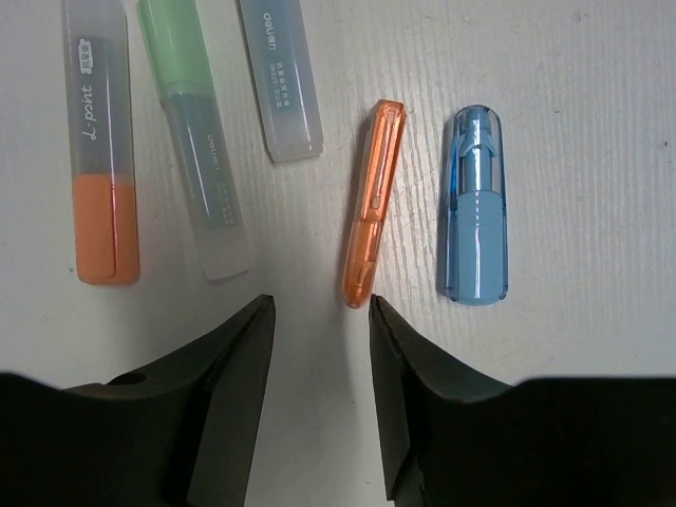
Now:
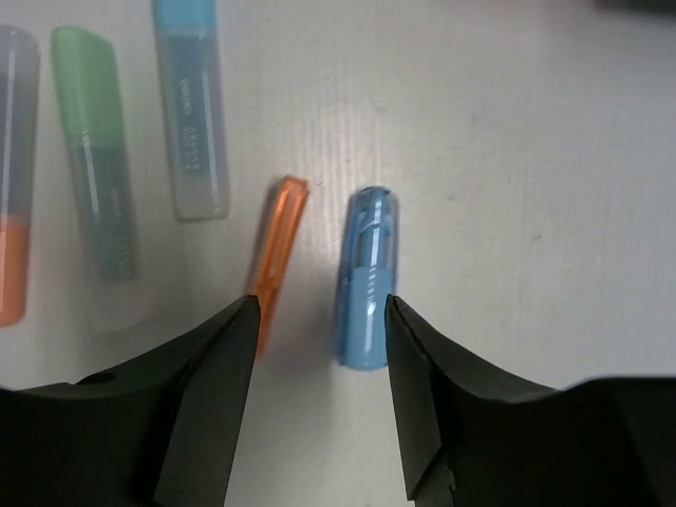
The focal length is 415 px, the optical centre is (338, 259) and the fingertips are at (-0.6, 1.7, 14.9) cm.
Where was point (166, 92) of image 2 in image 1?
[247, 32]
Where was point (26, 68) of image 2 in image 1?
[116, 27]
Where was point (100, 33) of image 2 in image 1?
out of view
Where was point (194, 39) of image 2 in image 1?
out of view
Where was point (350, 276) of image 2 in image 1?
[453, 205]
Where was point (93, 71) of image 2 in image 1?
[177, 18]
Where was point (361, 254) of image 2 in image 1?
[464, 179]
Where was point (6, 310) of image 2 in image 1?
[121, 269]
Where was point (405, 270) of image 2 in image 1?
[512, 195]
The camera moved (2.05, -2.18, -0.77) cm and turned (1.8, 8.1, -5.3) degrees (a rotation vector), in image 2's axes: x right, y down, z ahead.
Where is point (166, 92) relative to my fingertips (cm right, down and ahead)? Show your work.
Match in image 1: (247, 32)
Lens distortion: small
Without the rotation = (247, 32) rotated by (-1.8, -8.1, 5.3) degrees = (207, 30)
Parallax in y = 30 − 92 = -62 px
Pixels from centre = 30 − 259 = -229 px
Depth = (focal length × move down − pixels from centre × move ahead) / parallax = (415 × (-2.18) − (-229) × (-0.77)) / (-62) = (-904.7 − 176.33) / (-62) = -1081.03 / (-62) = 17.4 cm
Right of the camera = (x − centre x) × depth / focal length = (166 − 338) × 17.4 / 415 = -7.2 cm
Down from the camera = (y − centre y) × depth / focal length = (92 − 259) × 17.4 / 415 = -7.0 cm
From the fingertips = (right, down, depth) − fingertips = (-7.2, -7.0, 17.4) − (-0.6, 1.7, 14.9) = (-6.6, -8.7, 2.5) cm
Between the fingers? no
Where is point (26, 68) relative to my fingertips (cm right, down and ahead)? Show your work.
Match in image 1: (116, 27)
Lens distortion: small
Without the rotation = (116, 27) rotated by (-1.8, -8.1, 5.3) degrees = (64, 1)
Parallax in y = 1 − 68 = -67 px
Pixels from centre = 1 − 259 = -258 px
Depth = (focal length × move down − pixels from centre × move ahead) / parallax = (415 × (-2.18) − (-258) × (-0.77)) / (-67) = (-904.7 − 198.66) / (-67) = -1103.36 / (-67) = 16.5 cm
Right of the camera ≈ -12.6 cm
Down from the camera ≈ -7.7 cm
From the fingertips = (right, down, depth) − fingertips = (-12.6, -7.7, 16.5) − (-0.6, 1.7, 14.9) = (-12.0, -9.4, 1.6) cm
Between the fingers? no
